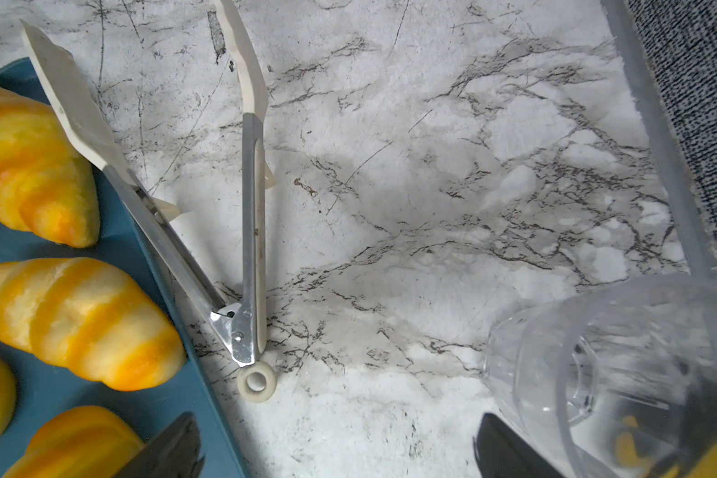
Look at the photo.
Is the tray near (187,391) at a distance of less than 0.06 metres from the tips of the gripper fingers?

Nope.

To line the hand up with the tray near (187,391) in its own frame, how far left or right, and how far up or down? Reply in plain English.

Aligning the claw with the tray near (187,391) in gripper coordinates takes 0.093 metres left and 0.067 metres down.

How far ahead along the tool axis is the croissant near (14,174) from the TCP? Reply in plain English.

For the fingertips to be even with the croissant near (14,174), the arm must advance 0.123 metres.

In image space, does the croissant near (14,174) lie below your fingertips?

Nope.

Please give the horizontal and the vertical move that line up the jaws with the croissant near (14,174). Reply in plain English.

Pointing the fingers straight at the croissant near (14,174) calls for a shift of 0.191 metres left and 0.047 metres up.

